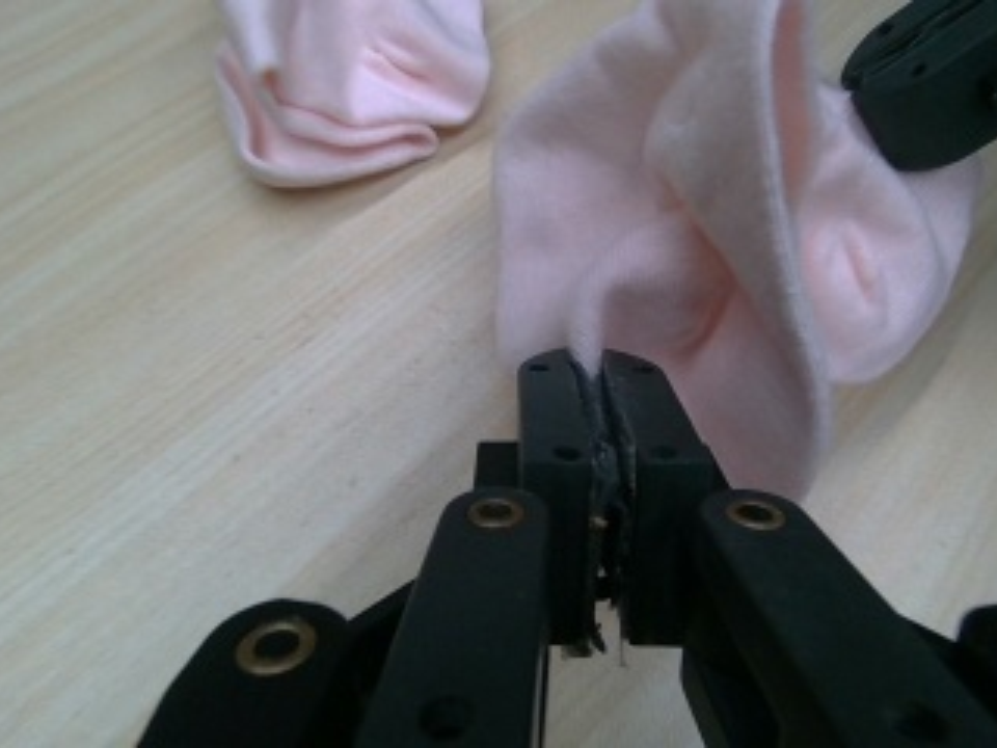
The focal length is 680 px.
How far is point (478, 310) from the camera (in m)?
0.159
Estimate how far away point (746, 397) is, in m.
0.106
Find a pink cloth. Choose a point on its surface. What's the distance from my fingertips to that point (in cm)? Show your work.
Where the fingertips would meet: pixel (584, 419), depth ~ 11.4 cm
Pink cloth: pixel (350, 73), depth ~ 17.0 cm
Ahead = object depth - fingertip depth = 17.0 - 11.4 = 5.6 cm
Right of the fingertips ~ -5.4 cm
Down from the fingertips ~ -8.4 cm
Distance = sqrt(ahead**2 + right**2 + down**2) = sqrt(5.6**2 + (-5.4)**2 + (-8.4)**2) = 11.4 cm
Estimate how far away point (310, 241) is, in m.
0.165
